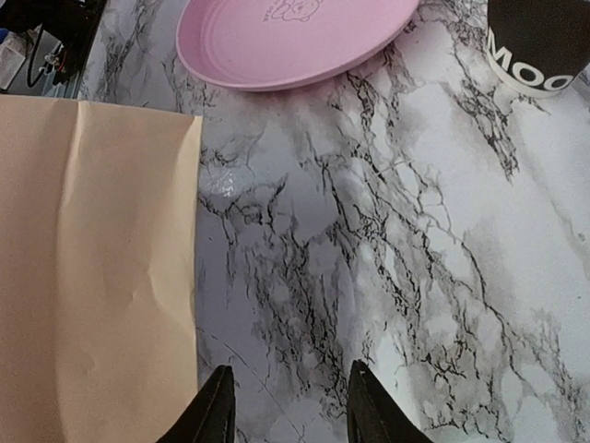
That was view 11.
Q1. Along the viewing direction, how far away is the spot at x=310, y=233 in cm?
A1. 18.0 cm

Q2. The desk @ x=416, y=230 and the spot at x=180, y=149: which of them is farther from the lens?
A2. The desk @ x=416, y=230

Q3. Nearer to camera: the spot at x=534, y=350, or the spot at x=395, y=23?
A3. The spot at x=534, y=350

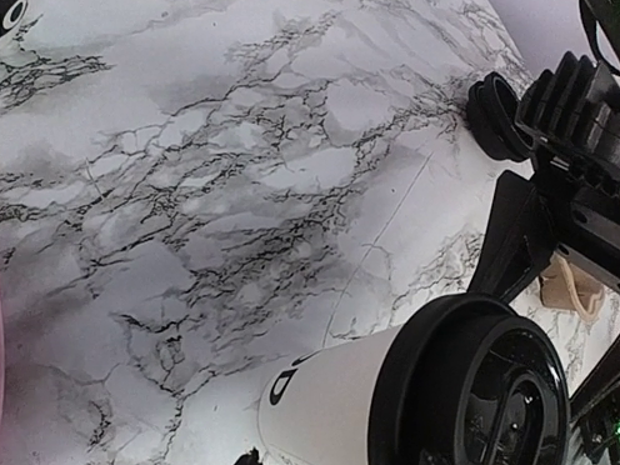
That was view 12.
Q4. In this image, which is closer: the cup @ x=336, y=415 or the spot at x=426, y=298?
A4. The cup @ x=336, y=415

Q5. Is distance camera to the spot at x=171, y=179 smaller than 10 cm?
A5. No

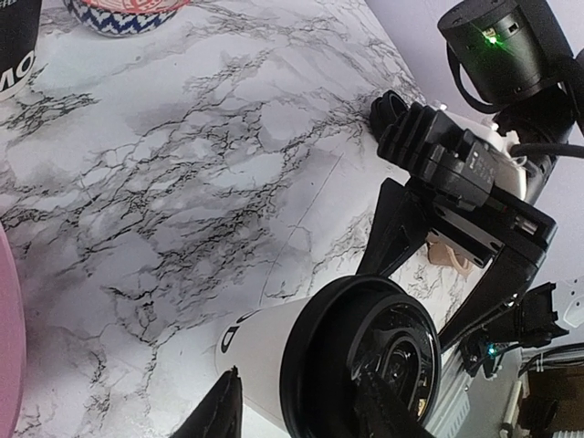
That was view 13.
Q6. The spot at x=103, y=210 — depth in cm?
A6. 16.8 cm

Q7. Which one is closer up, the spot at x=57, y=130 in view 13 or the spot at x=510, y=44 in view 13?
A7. The spot at x=510, y=44 in view 13

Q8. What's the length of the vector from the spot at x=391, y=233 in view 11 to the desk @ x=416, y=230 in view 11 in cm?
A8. 1.4 cm

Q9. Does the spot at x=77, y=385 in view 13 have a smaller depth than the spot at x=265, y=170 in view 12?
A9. Yes

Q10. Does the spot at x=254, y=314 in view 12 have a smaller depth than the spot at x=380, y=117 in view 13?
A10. Yes

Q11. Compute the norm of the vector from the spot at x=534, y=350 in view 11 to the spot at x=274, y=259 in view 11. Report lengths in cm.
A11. 15.8 cm

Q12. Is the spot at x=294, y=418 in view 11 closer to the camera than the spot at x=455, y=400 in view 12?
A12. No

